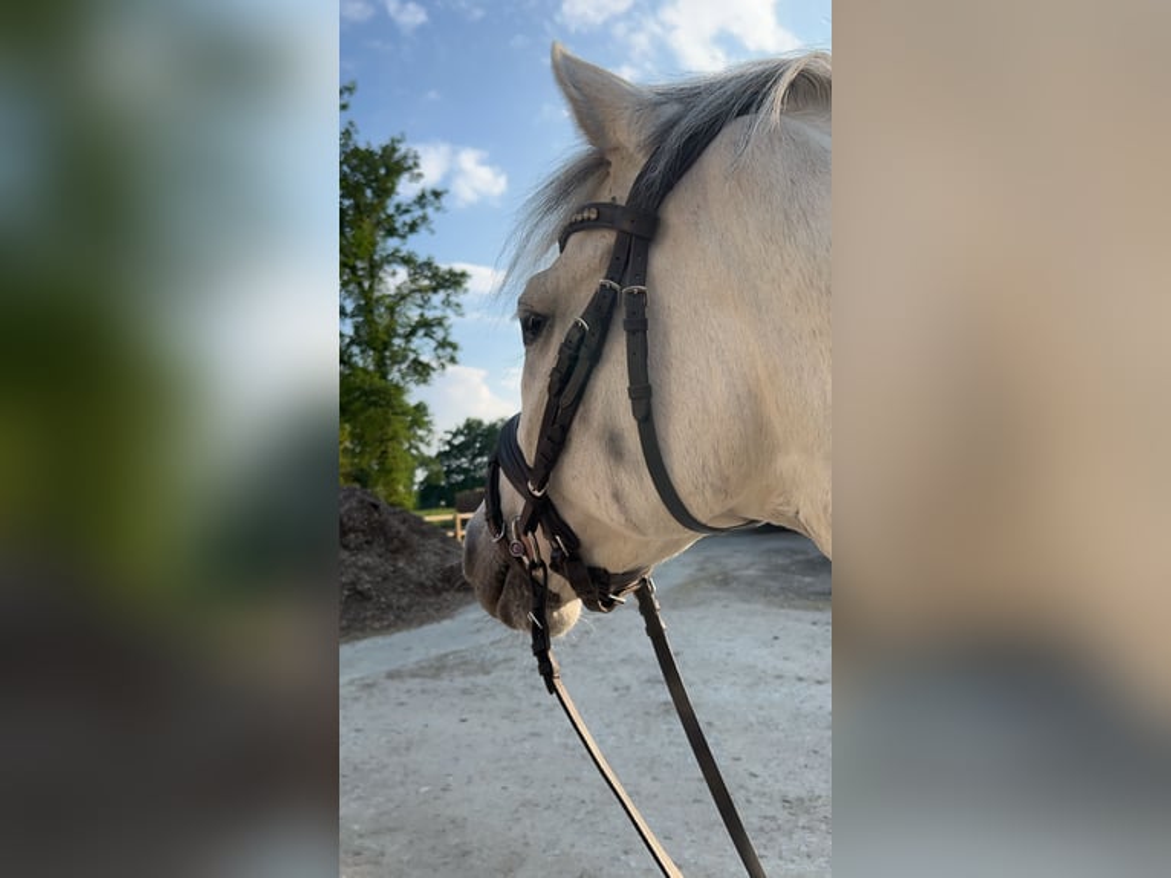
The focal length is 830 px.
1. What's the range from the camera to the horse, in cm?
~87.8 cm
